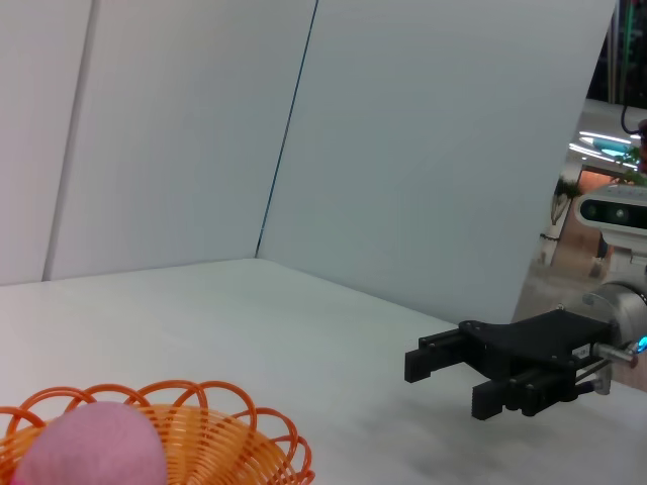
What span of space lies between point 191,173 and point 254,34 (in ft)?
0.58

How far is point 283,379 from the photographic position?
0.48 metres

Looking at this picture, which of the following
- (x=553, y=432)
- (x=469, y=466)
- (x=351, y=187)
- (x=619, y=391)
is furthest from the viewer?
(x=351, y=187)

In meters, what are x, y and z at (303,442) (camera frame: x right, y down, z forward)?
(-0.007, 0.102, 0.320)

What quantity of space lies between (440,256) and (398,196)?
0.308ft

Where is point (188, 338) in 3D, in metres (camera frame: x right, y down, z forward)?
(-0.108, 0.079, 0.517)

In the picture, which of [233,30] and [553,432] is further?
[233,30]

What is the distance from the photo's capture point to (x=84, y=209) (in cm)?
58.2

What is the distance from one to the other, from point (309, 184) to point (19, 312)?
0.44 meters

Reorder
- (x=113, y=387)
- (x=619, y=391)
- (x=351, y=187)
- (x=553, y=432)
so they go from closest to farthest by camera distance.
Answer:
1. (x=113, y=387)
2. (x=553, y=432)
3. (x=619, y=391)
4. (x=351, y=187)

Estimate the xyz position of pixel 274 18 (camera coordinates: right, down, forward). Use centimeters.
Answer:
(-5.0, -26.9, 73.5)

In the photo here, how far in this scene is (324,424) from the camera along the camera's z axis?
422 mm

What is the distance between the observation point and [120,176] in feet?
1.99

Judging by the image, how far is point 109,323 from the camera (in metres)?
0.51

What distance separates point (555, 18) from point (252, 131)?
379 millimetres

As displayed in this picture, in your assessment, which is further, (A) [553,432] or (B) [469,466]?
(A) [553,432]

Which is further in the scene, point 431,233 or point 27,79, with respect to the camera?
point 431,233

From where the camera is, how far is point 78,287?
581 mm

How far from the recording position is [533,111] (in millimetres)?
733

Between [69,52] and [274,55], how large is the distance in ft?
0.98

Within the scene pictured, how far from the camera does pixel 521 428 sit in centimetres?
49.8

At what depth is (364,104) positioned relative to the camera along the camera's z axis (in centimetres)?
80.5

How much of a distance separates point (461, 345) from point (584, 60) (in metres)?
0.46
